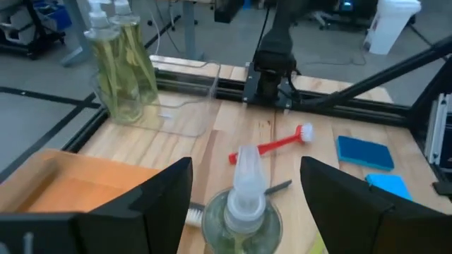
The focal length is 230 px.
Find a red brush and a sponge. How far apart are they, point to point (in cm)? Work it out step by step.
Red brush: at (304, 135), depth ~ 48.9 cm
Sponge: at (363, 152), depth ~ 48.3 cm
Offset in the image plane ~ 13.1 cm
Depth offset = 48.9 - 48.3 = 0.6 cm
Distance = sqrt(offset in the image plane**2 + depth offset**2) = sqrt(13.1**2 + 0.6**2) = 13.1 cm
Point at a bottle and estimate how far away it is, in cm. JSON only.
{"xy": [134, 56], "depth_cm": 48.3}
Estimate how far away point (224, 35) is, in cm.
300.9
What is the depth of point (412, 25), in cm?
369.1
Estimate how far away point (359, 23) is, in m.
3.429
